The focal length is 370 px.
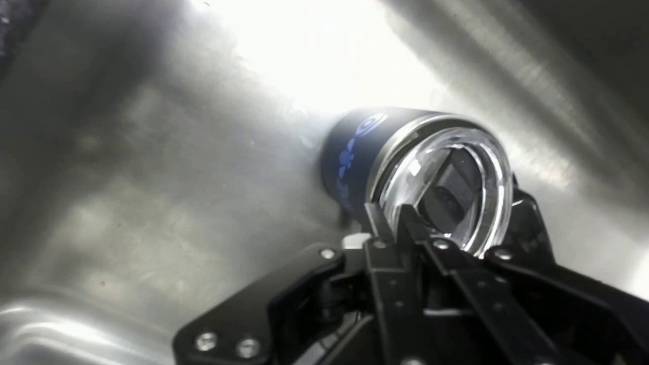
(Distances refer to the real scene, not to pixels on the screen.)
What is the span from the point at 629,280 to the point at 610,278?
25 millimetres

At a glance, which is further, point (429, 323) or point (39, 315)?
point (39, 315)

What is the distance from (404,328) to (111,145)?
0.234m

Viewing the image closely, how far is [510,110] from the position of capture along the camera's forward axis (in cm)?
32.0

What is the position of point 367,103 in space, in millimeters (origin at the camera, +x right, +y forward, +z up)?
(33, 286, 63)

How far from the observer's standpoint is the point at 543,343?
7.4 cm

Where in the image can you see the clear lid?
(448, 185)

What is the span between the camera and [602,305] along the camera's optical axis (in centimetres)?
9.7

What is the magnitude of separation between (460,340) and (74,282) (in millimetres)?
267

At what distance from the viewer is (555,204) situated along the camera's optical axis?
0.356m

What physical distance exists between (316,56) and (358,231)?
14.2cm

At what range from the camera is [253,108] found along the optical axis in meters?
0.263

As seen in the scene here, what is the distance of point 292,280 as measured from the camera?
106 mm

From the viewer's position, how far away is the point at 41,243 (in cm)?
24.3

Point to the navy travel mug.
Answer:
(354,152)

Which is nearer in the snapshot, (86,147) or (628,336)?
(628,336)

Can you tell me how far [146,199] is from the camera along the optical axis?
25.7 cm

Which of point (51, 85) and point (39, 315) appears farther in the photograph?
point (39, 315)

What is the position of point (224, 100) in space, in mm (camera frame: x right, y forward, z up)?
(-69, 257, 58)
